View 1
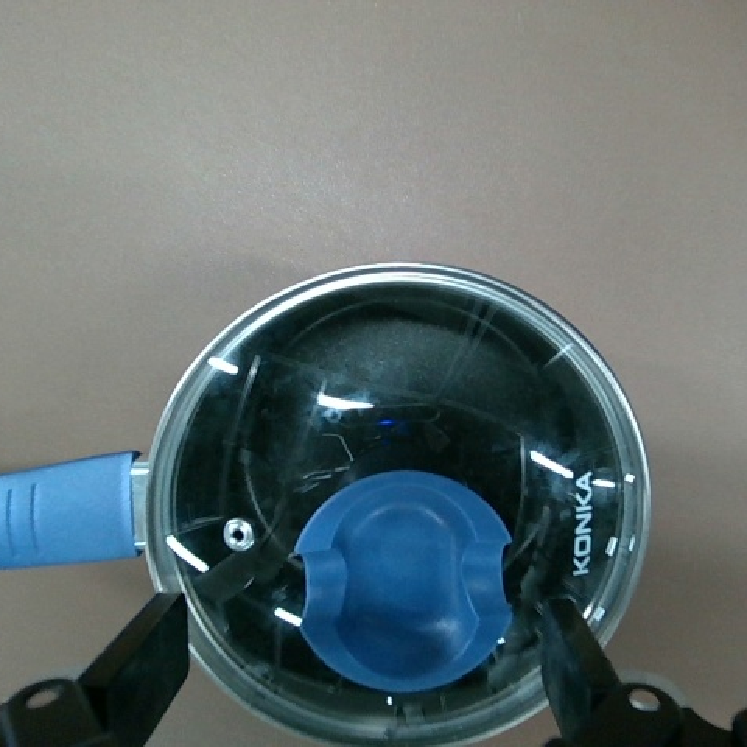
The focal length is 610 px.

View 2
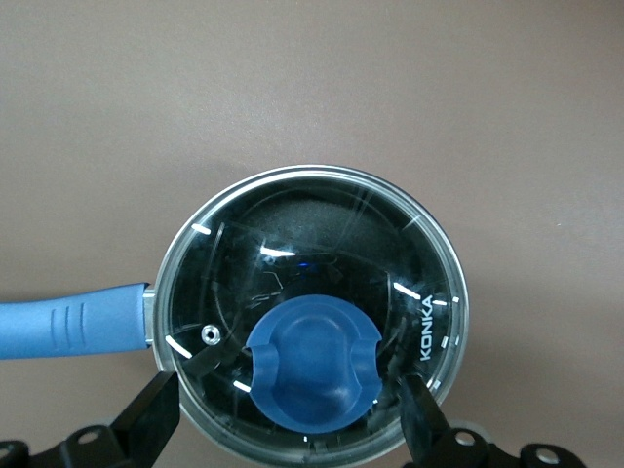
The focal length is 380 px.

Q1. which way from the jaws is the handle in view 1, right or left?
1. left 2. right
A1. 1

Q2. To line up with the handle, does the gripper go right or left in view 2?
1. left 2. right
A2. 1

